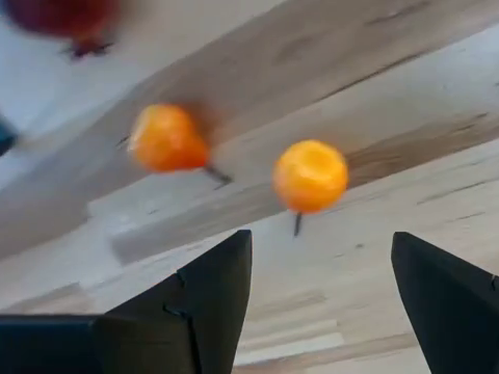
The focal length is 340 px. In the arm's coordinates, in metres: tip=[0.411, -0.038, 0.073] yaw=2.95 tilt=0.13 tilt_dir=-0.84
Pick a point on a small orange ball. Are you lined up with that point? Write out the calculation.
Small orange ball: pixel (311, 175)
Spot straight below the gripper: (321, 212)
Offset right in the image ≈ -0.004 m
Offset up in the image ≈ 0.016 m
Image right, in the arm's axes = (cos(yaw), sin(yaw)) = (cos(2.95), sin(2.95)) = (-0.982, 0.190)
Image up, in the arm's axes = (-sin(yaw), cos(yaw)) = (-0.190, -0.982)
Move = offset right × image right + offset up × image up = -0.004 × (-0.982, 0.190) + 0.016 × (-0.190, -0.982) = (0.001, -0.016) m
Goal = tip + move = (0.411, -0.038) + (0.001, -0.016) = (0.412, -0.054) m
Distance to move = √(0.001² + (-0.016)²) = 0.016 m
Lined up (within 0.02 m)? 0.016 < 0.02, so yes
